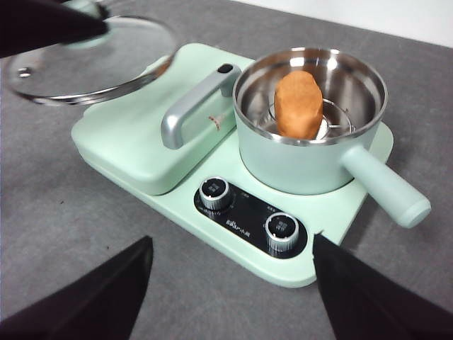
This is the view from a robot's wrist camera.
Vertical direction from the gripper's centerline to the orange-brown potato in wrist view: Up.
the orange-brown potato distance along gripper axis: 23.1 cm.
the orange-brown potato left or right of hand: Right.
